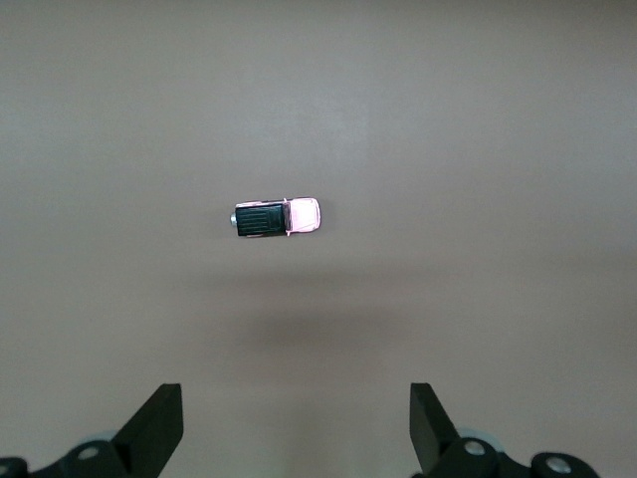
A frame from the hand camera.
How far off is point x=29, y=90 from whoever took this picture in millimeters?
around 577 millimetres

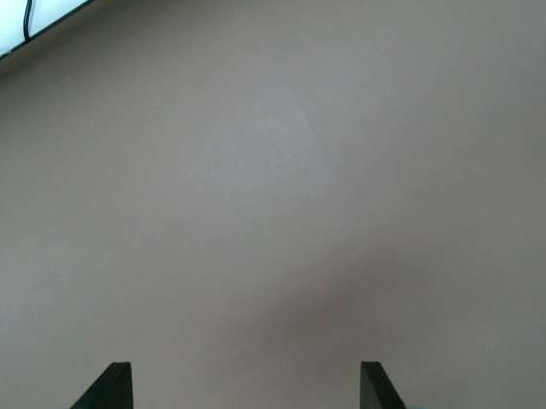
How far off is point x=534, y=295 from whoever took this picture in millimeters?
around 534 millimetres

